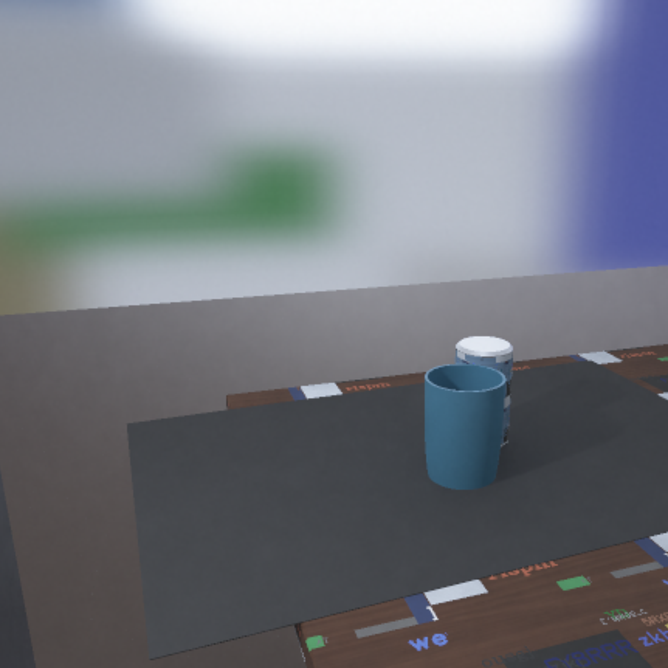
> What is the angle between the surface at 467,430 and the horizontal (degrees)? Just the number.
89
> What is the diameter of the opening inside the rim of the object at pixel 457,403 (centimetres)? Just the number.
7.9
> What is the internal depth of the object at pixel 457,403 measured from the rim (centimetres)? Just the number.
10.9
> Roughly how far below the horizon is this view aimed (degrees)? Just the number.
17
